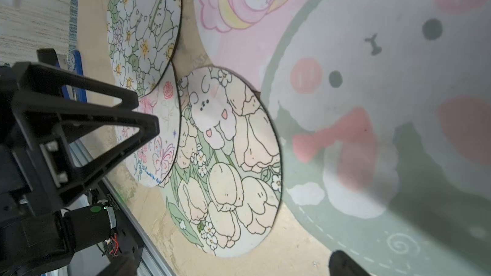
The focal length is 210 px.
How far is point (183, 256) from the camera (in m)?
0.258
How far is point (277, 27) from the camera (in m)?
0.154
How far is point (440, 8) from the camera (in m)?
0.102
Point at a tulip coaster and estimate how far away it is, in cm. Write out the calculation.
Location: (220, 186)
Endpoints: (208, 252), (240, 80)
Apparent span = sqrt((240 - 208)^2 + (252 - 80)^2) = 175 px
Actual span: about 17.2 cm
Distance from the camera = focal length * actual span / apparent span = 210 * 17.2 / 175 = 20.6 cm
